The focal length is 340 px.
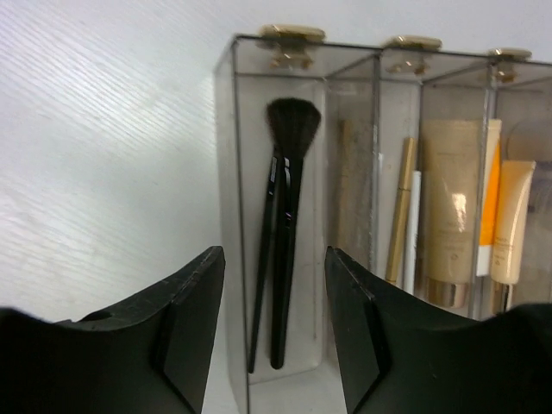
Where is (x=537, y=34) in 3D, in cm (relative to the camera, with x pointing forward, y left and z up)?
(29.1, -22.9, 14.8)

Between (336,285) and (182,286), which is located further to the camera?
(336,285)

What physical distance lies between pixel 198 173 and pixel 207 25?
9.0 cm

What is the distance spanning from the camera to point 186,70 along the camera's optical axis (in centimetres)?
20.5

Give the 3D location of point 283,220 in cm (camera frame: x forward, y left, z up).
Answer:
(23.2, -0.7, -1.0)

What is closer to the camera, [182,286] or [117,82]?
[182,286]

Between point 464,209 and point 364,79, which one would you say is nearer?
point 364,79

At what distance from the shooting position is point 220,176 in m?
0.221

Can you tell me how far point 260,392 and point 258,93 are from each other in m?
0.216

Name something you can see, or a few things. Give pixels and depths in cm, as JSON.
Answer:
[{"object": "orange tube", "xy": [489, 198], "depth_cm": 26.8}, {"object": "gold stick", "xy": [404, 198], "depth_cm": 26.3}, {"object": "tray", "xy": [225, 172], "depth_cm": 22.2}, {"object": "tan tube", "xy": [448, 216], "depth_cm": 24.1}]

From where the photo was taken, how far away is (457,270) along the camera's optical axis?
0.243 m

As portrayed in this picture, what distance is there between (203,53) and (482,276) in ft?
0.936

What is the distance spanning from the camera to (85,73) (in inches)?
7.43

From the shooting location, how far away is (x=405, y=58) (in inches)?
7.87

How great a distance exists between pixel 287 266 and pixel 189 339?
0.483 ft

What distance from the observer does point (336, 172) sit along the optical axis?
237mm

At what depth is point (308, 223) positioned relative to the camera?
0.246m

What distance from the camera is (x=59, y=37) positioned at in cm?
18.2
